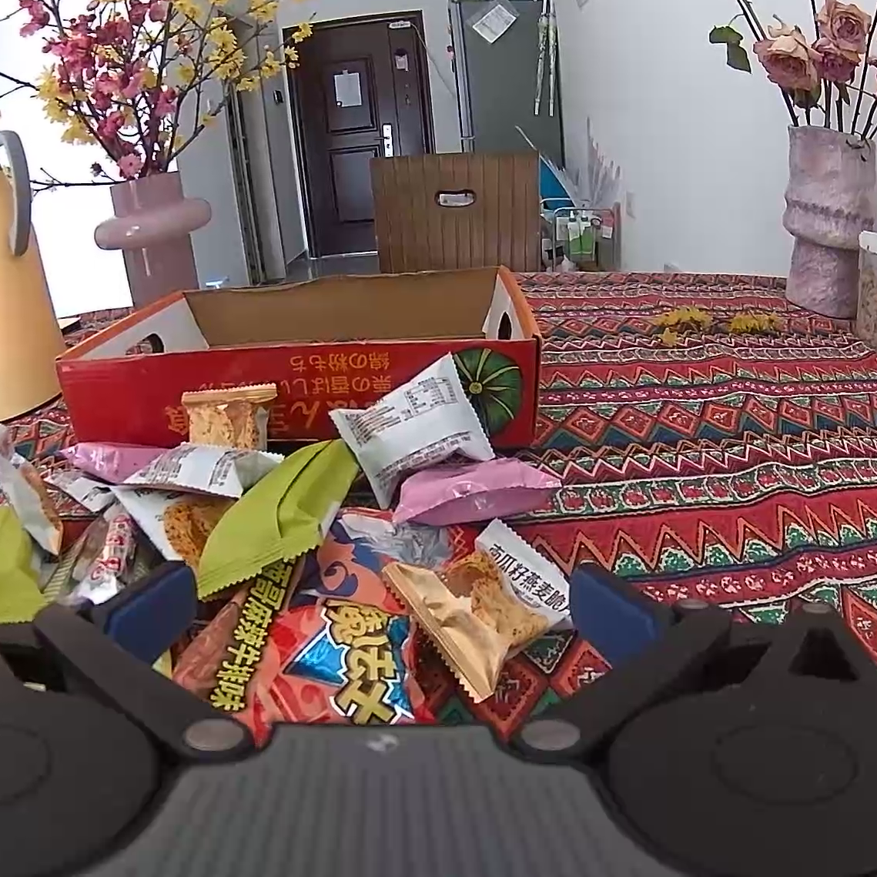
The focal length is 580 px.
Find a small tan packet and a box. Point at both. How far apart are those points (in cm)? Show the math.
Small tan packet: pixel (227, 416), depth ≈ 32.8 cm
Box: pixel (145, 367), depth ≈ 34.6 cm
Offset in the image plane ≈ 7.0 cm
Depth offset = 34.6 - 32.8 = 1.8 cm
Total distance = √(offset in the image plane² + depth offset²) = √(7.0² + 1.8²) = 7.2 cm
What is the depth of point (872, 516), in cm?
24.5
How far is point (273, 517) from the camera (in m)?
0.222
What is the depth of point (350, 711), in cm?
16.3
